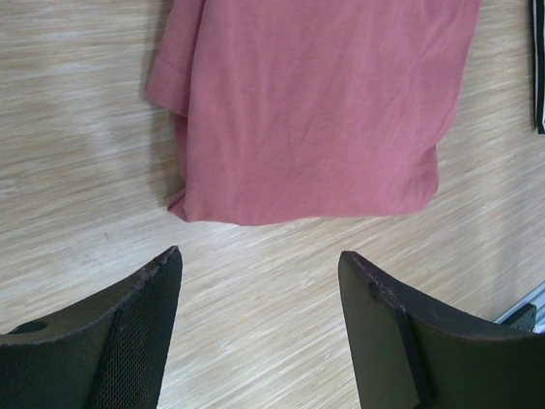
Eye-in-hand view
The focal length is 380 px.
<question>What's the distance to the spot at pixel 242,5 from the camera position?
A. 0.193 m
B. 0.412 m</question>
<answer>A</answer>
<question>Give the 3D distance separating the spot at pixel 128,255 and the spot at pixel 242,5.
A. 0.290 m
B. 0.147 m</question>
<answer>B</answer>
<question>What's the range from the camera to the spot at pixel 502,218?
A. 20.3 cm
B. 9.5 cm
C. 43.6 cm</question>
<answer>C</answer>
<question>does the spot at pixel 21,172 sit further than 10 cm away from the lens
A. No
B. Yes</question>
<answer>B</answer>
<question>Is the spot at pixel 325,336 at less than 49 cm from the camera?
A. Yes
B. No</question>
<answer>A</answer>
